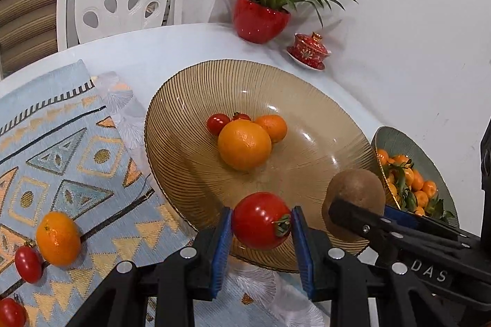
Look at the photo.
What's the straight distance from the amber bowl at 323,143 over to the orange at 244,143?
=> 14.0 cm
